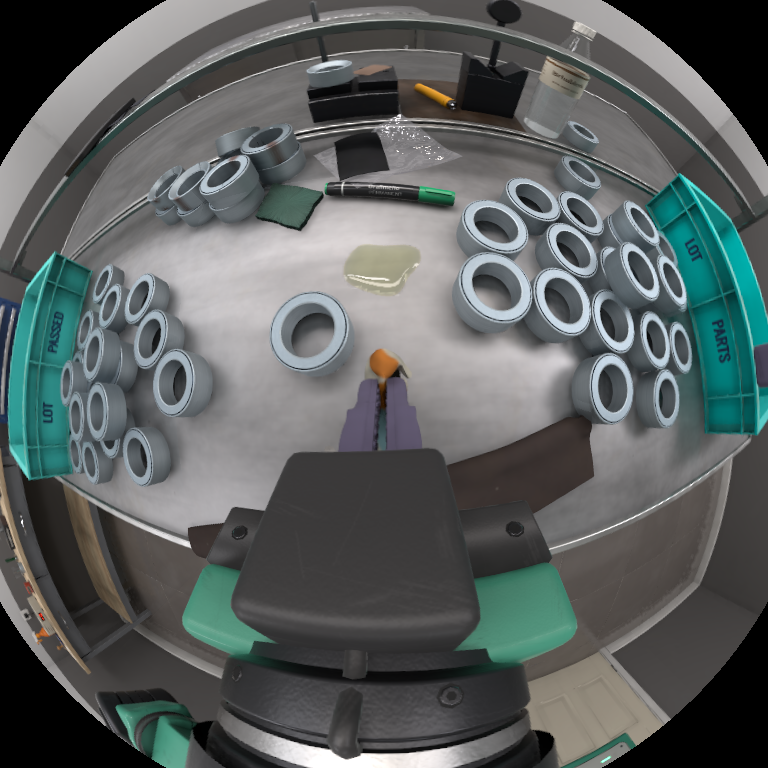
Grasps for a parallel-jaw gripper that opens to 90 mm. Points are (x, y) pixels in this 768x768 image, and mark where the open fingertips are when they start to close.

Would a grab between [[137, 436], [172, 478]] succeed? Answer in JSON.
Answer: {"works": false, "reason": "blocked"}

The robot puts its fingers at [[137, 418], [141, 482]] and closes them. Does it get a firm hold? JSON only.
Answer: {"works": false, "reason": "blocked"}

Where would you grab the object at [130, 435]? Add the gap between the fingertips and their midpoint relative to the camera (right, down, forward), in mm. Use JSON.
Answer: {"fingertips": [[152, 422], [155, 488]], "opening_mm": 81, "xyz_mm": [-269, 84, 220]}

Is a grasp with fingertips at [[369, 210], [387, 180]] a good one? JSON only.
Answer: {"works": true}

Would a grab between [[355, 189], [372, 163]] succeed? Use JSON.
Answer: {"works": false, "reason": "finger_hits_object"}

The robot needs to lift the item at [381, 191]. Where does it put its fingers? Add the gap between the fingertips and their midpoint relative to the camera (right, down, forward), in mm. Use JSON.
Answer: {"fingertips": [[379, 212], [386, 178]], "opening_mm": 59, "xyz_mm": [-1, -206, 238]}

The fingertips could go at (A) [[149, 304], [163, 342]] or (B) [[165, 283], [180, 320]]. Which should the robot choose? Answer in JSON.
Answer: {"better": "A", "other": "too_narrow"}

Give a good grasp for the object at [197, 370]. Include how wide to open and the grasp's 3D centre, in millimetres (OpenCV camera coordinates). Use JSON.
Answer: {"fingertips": [[151, 373], [177, 311]], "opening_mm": 80, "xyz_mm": [-255, -48, 231]}

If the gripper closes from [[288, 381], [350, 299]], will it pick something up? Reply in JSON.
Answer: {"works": true}

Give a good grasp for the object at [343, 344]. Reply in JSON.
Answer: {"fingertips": [[282, 376], [350, 300]]}

